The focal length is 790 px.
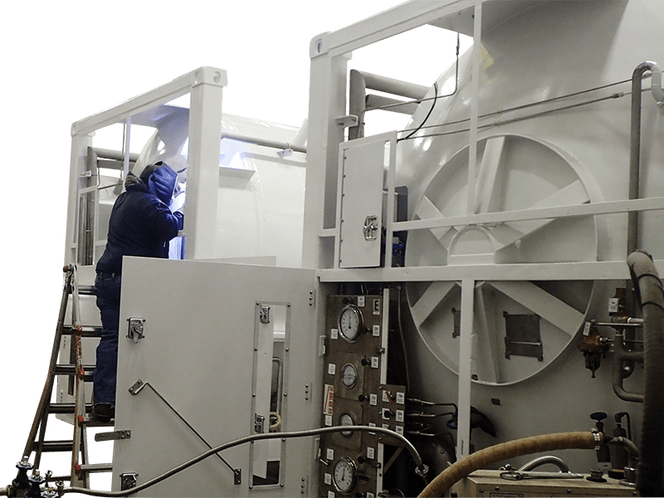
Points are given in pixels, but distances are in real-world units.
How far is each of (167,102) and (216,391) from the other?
3.47 meters

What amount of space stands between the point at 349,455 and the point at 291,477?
54cm

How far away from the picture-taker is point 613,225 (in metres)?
4.85

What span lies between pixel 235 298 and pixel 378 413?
4.57 ft

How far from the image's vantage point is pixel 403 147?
6.53m

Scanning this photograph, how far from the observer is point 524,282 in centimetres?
516

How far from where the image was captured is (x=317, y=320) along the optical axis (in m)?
6.45

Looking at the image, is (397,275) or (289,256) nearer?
(397,275)

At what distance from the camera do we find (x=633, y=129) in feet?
15.4

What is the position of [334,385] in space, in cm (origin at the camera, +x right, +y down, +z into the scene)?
(2, 110, 634)

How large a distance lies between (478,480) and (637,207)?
1881 millimetres

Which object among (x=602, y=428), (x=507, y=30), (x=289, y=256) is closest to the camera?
(x=602, y=428)

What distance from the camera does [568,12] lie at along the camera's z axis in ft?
17.7

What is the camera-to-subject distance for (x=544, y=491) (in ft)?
11.2

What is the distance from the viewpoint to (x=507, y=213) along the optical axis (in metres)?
5.04

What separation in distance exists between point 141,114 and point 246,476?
4.24 metres

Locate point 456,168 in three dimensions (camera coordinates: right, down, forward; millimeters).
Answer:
(920, -594, 5863)

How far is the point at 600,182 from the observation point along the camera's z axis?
16.2 feet

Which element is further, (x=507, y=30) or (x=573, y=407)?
(x=507, y=30)

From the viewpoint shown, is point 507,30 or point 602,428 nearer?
point 602,428

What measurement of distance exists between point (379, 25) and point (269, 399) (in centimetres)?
306

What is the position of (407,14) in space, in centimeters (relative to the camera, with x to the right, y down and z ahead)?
(57, -179, 602)

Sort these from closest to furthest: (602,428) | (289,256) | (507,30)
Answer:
(602,428) → (507,30) → (289,256)
